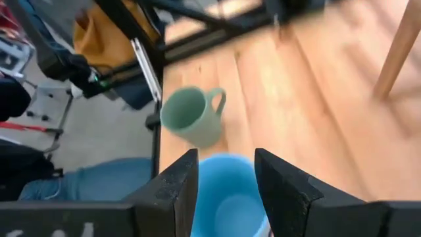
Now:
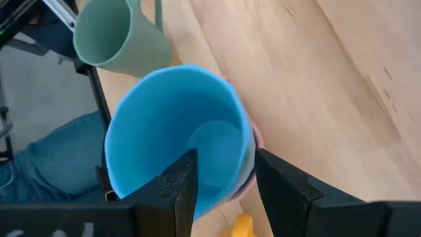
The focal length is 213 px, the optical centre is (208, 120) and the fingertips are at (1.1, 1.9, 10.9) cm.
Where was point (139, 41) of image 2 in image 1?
[205, 122]
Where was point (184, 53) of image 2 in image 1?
[230, 136]
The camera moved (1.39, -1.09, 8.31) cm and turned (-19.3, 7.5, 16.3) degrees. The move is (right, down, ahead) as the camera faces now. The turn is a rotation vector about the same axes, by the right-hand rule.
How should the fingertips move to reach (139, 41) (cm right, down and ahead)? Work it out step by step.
Match in image 1: (205, 122)
Lens distortion: small
With the camera's turn undone = (205, 122) rotated by (19.3, -7.5, -16.3) degrees = (166, 53)
Disparity in x = 166 - 139 = 27 px
Pixels from centre = 166 - 208 = -42 px
Depth = (focal length * move right - pixels from centre * move ahead) / disparity = (213 * 1.39 - (-42) * 8.31) / 27 = (296.07 - (-349.02)) / 27 = 645.09 / 27 = 23.9 cm
Right of the camera = (x - centre x) * depth / focal length = (139 - 208) * 23.9 / 213 = -7.7 cm
Down from the camera = (y - centre y) * depth / focal length = (41 - 120) * 23.9 / 213 = -8.9 cm
Offset = (right, down, depth) - fingertips = (-7.7, -8.9, 23.9) - (1.1, 1.9, 10.9) = (-8.8, -10.8, 13.0) cm
Would the fingertips close on that exact spot? no
